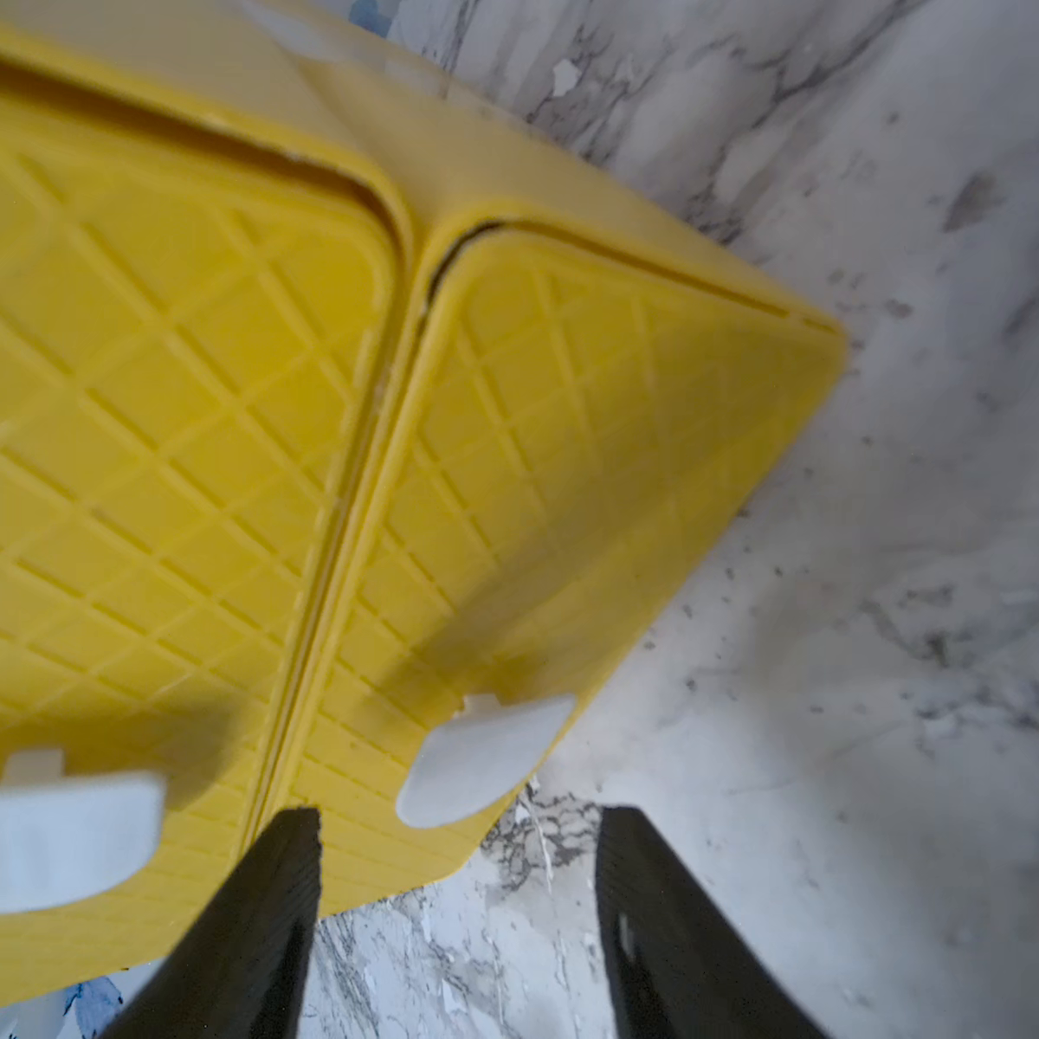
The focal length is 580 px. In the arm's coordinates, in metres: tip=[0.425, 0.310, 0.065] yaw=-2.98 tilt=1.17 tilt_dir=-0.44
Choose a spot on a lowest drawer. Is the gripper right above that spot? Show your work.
Lowest drawer: pixel (558, 469)
Where the gripper would land: (682, 792)
Error right in the picture ≈ 0.025 m (measured in the arm's xy plane; from this camera angle, the point appears left of the landing spot)
Error up in the picture ≈ 0.055 m
Picture right, in the arm's axes = (cos(yaw), sin(yaw)) = (cos(-2.98), sin(-2.98)) = (-0.987, -0.161)
Picture up, in the arm's axes = (-sin(yaw), cos(yaw)) = (0.161, -0.987)
Move = error right × picture right + error up × picture up = 0.025 × (-0.987, -0.161) + 0.055 × (0.161, -0.987) = (-0.016, -0.058) m
New position = tip + move = (0.425, 0.310) + (-0.016, -0.058) = (0.409, 0.252) m
Distance to move = √((-0.016)² + (-0.058)²) = 0.060 m
Lined up (within 0.02 m)? 0.060 ≥ 0.02, so no
